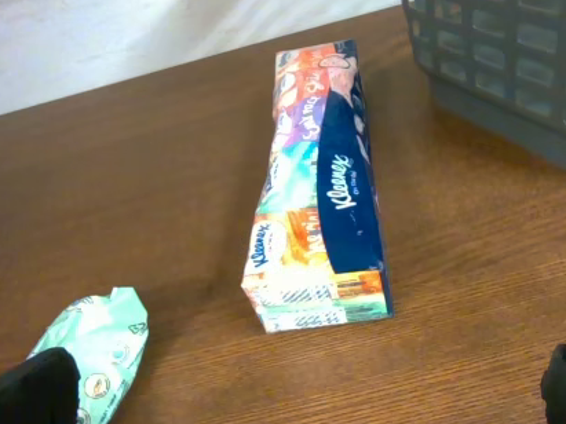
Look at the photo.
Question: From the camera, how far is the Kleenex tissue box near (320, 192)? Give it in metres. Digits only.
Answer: 0.256

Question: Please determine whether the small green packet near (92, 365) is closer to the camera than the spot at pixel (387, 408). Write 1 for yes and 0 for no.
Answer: 1

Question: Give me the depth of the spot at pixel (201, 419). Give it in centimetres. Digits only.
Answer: 24.3

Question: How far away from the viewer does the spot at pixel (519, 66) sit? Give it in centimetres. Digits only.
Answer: 26.9

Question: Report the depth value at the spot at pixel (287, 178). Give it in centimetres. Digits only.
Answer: 27.5

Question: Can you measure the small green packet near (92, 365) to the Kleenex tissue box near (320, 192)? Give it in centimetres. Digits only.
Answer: 18.1

